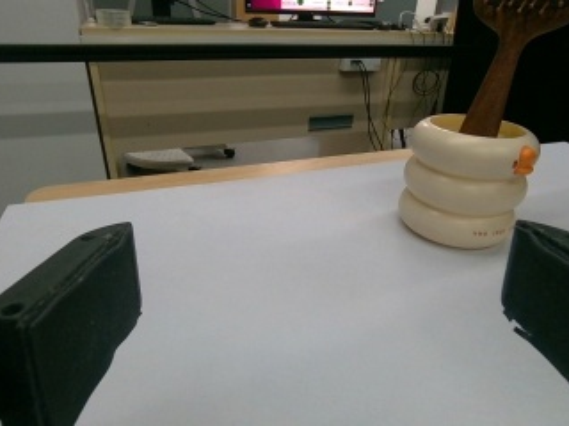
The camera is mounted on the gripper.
more distant of the surface at column 242, row 339 / the surface at column 415, row 224	the surface at column 415, row 224
shallower of the surface at column 381, row 359 and the surface at column 96, row 302	the surface at column 96, row 302
depth of the surface at column 564, row 20	29.1 cm
